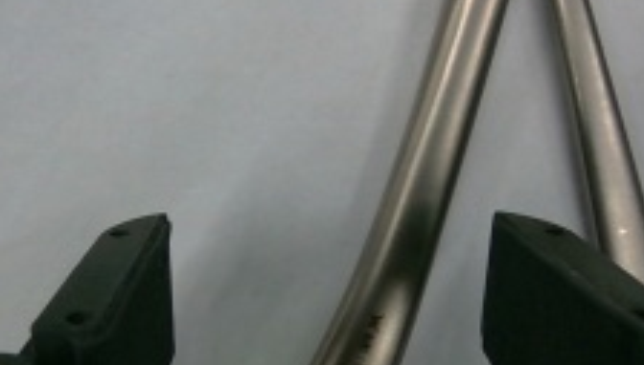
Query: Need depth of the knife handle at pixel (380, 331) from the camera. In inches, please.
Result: 5in
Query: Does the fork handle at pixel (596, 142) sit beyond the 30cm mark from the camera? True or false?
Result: false
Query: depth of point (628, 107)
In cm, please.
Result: 13cm
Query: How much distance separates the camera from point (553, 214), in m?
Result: 0.13m
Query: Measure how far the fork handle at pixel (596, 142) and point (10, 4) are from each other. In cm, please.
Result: 12cm
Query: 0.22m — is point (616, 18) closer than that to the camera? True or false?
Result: true
